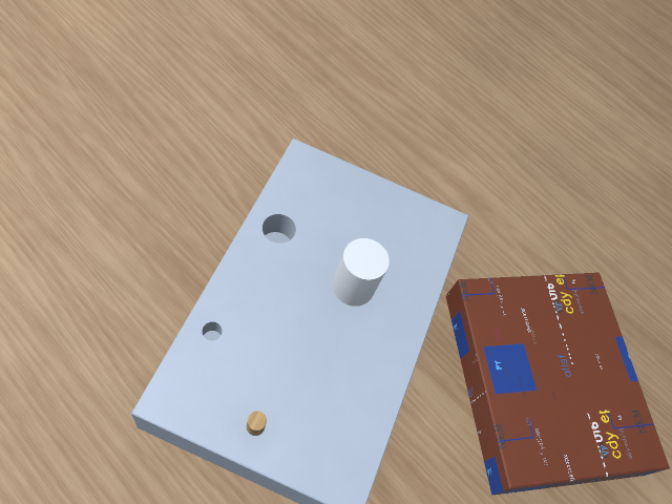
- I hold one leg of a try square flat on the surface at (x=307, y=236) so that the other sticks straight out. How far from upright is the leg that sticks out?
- 0°
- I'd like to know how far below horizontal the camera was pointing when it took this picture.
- 60°
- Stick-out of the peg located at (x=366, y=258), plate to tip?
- 3.1 cm
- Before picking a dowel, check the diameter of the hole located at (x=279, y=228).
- 1.8 cm
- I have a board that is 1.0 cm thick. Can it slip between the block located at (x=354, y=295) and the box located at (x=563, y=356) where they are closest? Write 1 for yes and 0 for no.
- 0
